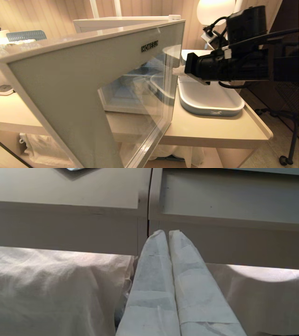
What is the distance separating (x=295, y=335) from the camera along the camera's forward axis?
822 millimetres

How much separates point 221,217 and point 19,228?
0.31 m

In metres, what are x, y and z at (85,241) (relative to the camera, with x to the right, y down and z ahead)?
(-0.105, -0.016, 0.503)

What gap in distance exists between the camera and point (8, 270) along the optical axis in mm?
779

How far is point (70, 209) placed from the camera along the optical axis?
0.46 meters

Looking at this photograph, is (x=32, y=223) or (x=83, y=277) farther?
(x=83, y=277)

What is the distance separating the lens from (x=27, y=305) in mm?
783

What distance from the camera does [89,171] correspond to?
0.52m

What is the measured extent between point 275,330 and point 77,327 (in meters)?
0.50

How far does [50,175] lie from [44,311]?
402mm

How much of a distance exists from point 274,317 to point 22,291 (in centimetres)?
63.2

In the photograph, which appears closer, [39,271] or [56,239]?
[56,239]

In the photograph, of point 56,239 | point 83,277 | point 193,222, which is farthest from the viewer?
point 83,277

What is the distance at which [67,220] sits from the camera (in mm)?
473

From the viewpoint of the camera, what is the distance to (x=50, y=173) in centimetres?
51.5

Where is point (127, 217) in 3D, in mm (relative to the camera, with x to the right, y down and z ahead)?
(-33, -52, 462)

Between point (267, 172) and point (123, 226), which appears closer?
point (123, 226)

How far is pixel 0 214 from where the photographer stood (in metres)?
0.47

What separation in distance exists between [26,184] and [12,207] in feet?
0.16

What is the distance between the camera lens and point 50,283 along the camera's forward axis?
0.76m

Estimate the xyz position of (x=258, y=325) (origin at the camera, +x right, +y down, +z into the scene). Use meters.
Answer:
(0.274, 0.186, 0.779)

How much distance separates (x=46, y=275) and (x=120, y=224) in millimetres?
370

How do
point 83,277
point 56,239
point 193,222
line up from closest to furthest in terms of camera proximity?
point 193,222 < point 56,239 < point 83,277
